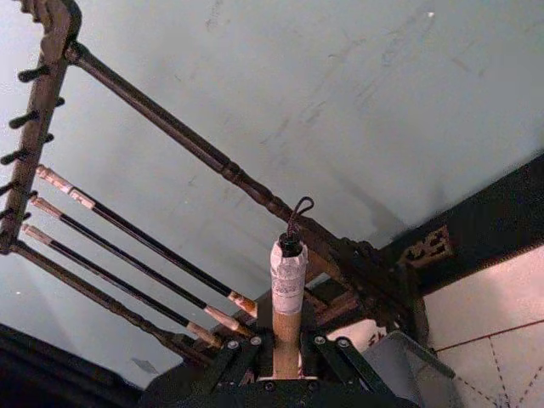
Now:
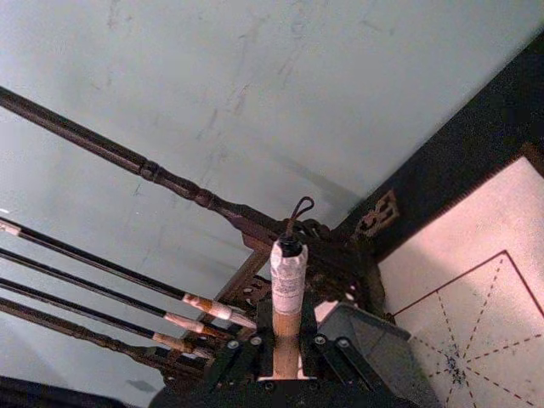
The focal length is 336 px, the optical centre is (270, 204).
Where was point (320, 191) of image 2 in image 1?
[370, 214]
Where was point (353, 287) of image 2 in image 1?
[399, 316]
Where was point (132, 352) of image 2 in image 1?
[160, 335]
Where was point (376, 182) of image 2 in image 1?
[427, 214]
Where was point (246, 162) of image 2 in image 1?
[305, 173]
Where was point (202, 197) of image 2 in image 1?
[275, 205]
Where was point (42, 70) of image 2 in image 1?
[133, 55]
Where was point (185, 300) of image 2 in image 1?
[230, 297]
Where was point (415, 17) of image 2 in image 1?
[508, 63]
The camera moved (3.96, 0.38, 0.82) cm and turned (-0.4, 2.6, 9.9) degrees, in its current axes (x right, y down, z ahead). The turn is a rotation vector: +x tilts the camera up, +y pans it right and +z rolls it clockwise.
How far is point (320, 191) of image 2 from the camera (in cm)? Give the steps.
In image 1: (370, 214)
Lens distortion: small
Without the rotation = (370, 214) rotated by (0.4, -2.6, -9.9) degrees = (354, 196)
Shift in x = 354 - 320 = 34 px
Pixels from centre = 354 - 270 = 84 px
Depth = (focal length * move right - pixels from centre * move ahead) / shift = (336 * 3.96 - 84 * 0.82) / 34 = (1330.56 - 68.88) / 34 = 1261.68 / 34 = 37.1 cm
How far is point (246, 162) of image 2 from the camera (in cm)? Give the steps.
In image 1: (305, 173)
Lens distortion: small
Without the rotation = (305, 173) rotated by (0.4, -2.6, -9.9) degrees = (284, 167)
Shift in x = 284 - 246 = 38 px
Pixels from centre = 284 - 270 = 14 px
Depth = (focal length * move right - pixels from centre * move ahead) / shift = (336 * 3.96 - 14 * 0.82) / 38 = (1330.56 - 11.48) / 38 = 1319.08 / 38 = 34.7 cm
